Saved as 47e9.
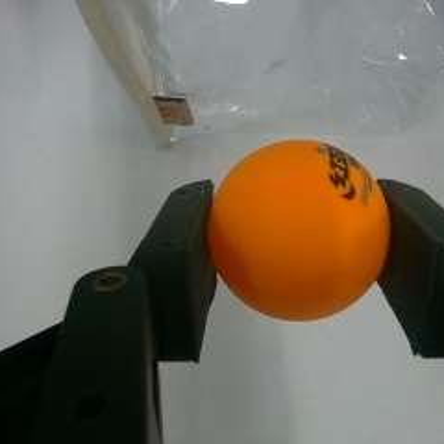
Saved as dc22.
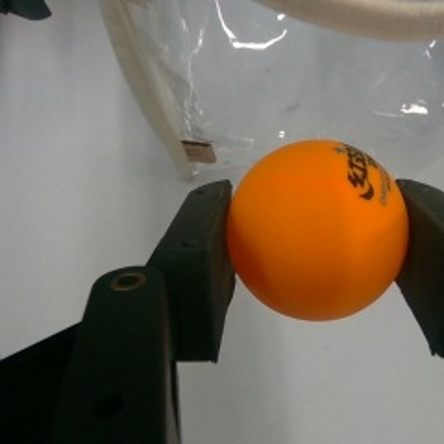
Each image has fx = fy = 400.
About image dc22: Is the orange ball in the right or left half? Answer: right
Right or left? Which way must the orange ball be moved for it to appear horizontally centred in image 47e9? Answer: left
